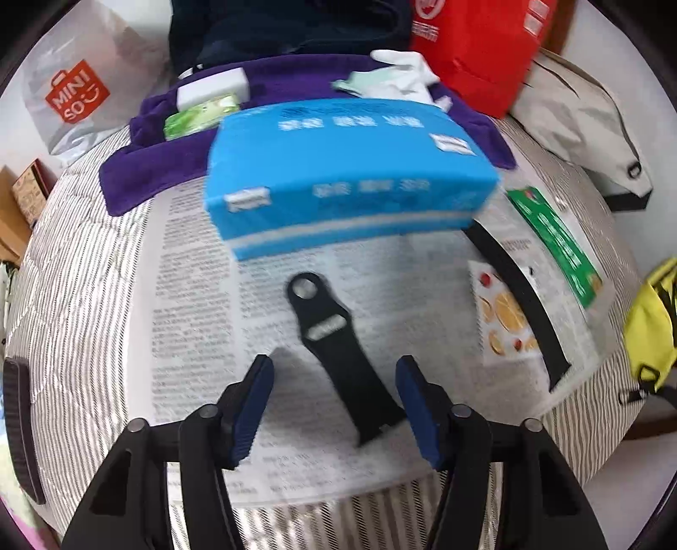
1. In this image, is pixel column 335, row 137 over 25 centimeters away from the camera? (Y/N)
N
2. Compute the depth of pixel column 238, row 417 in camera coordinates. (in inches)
about 2.8 inches
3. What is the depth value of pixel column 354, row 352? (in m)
about 0.128 meters
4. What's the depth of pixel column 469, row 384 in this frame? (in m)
about 0.121 meters
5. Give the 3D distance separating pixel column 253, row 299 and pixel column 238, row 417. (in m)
about 0.077 meters
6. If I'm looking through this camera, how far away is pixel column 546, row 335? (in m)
about 0.125 meters
